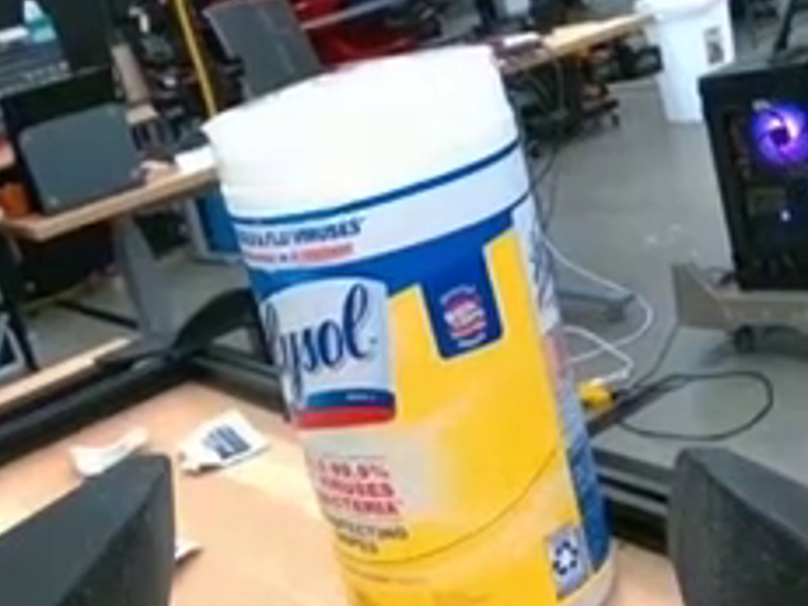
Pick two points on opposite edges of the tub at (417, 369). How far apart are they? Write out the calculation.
Real size ≈ 9.8 cm
Opposite edges: (289, 406), (557, 326)
Size in pixels = sqrt((557 - 289)^2 + (406 - 326)^2) = 280 px
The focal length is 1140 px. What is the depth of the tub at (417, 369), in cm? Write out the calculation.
Depth = focal length * real size / size in pixels = 1140 * 9.8 / 280 = 39.9 cm
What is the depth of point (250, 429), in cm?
70.7
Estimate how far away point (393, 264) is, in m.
0.364
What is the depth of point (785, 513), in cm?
8.8
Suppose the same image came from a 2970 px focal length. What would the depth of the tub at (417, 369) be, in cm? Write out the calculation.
Depth = focal length * real size / size in pixels = 2970 * 9.8 / 280 = 104.0 cm
